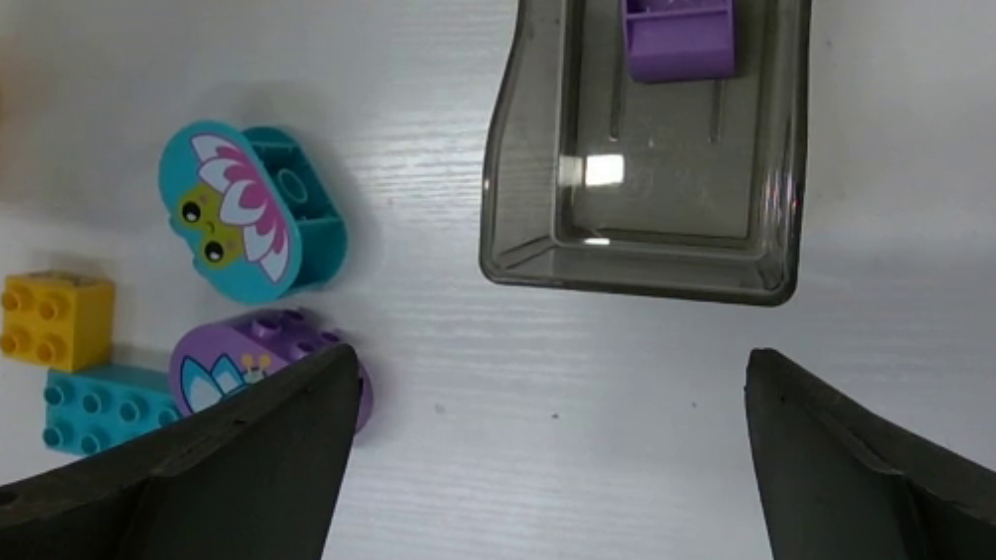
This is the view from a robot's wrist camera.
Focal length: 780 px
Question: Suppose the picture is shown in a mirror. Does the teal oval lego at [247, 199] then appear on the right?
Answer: yes

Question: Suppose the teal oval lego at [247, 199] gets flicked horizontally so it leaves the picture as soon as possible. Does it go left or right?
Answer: left

